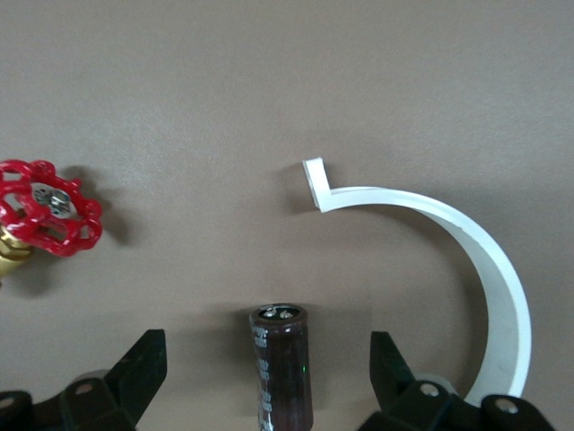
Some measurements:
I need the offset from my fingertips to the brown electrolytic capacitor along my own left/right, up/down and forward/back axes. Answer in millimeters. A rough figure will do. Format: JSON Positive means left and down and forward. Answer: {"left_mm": -6, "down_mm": 11, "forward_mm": 3}
